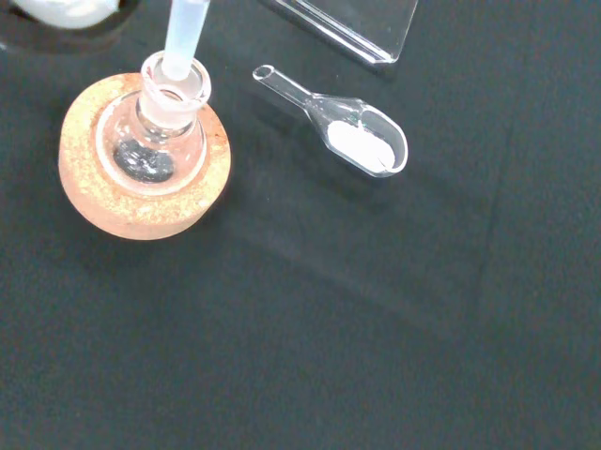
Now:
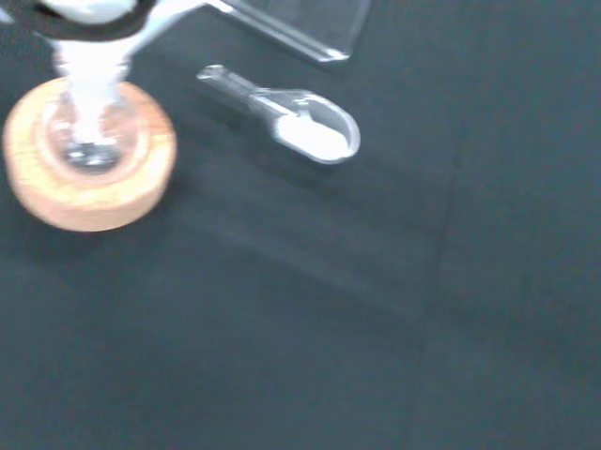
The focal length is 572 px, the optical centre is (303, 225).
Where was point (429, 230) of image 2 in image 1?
[471, 247]
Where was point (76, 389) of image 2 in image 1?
[127, 411]
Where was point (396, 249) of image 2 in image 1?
[439, 267]
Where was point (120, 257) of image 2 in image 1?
[170, 269]
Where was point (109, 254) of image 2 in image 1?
[159, 266]
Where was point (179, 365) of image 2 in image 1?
[229, 385]
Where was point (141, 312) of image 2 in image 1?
[191, 329]
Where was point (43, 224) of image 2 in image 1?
[92, 232]
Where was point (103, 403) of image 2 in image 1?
[154, 425]
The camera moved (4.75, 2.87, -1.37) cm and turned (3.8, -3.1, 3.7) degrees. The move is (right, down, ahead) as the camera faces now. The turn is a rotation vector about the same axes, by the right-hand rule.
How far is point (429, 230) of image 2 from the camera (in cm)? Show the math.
In image 1: (471, 247)
Lens distortion: small
With the camera's turn undone = (471, 247) rotated by (-3.8, 3.1, -3.7) degrees = (508, 274)
Parallax in x = 508 - 429 = 79 px
Pixels from centre = 508 - 303 = 205 px
Depth = (focal length · move right - pixels from centre · move ahead) / parallax = (572 · 4.75 - 205 · (-1.37)) / 79 = (2717 - (-280.85)) / 79 = 2997.85 / 79 = 37.9 cm
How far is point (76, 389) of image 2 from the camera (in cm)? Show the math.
In image 1: (127, 411)
Lens distortion: small
With the camera's turn undone = (127, 411) rotated by (-3.8, 3.1, -3.7) degrees = (170, 461)
Parallax in x = 170 - 76 = 94 px
Pixels from centre = 170 - 303 = -133 px
Depth = (focal length · move right - pixels from centre · move ahead) / parallax = (572 · 4.75 - (-133) · (-1.37)) / 94 = (2717 - 182.21) / 94 = 2534.79 / 94 = 27.0 cm
